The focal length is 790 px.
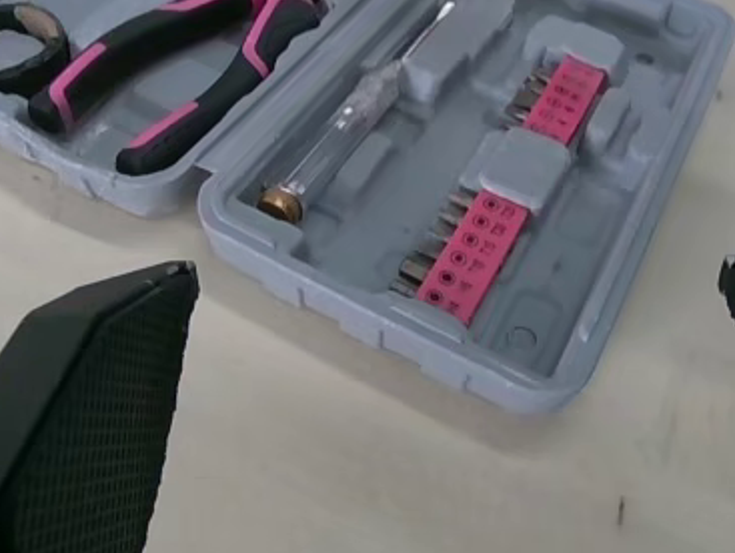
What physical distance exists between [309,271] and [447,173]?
0.208ft

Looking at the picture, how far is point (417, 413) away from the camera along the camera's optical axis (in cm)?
20.2

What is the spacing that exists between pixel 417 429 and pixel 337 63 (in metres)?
0.127

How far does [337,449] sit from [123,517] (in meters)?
0.117

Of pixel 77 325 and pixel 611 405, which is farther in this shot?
pixel 611 405

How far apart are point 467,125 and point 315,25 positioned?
0.071m

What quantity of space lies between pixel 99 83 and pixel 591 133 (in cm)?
15.9

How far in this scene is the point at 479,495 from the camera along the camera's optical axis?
0.627 ft

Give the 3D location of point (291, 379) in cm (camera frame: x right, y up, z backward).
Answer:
(-2.0, -2.6, -20.6)

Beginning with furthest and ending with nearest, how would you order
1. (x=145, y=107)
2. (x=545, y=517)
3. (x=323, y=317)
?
(x=145, y=107) > (x=323, y=317) > (x=545, y=517)

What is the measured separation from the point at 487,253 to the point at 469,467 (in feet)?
0.190

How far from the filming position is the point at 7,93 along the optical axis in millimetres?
250

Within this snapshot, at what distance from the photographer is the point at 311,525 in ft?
0.608

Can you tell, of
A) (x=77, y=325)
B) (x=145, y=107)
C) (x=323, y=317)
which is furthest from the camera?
(x=145, y=107)

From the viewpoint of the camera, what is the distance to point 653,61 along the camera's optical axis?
0.938 ft

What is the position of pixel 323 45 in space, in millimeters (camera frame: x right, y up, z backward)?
(-16, 80, -269)

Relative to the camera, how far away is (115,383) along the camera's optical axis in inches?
3.05

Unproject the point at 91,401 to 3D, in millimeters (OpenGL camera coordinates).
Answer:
(-24, -11, -72)

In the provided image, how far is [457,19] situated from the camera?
0.284 metres

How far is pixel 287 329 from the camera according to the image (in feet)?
0.702

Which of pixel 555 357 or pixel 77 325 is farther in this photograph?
pixel 555 357

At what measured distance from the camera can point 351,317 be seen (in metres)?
0.205

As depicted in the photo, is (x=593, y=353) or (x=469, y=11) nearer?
(x=593, y=353)
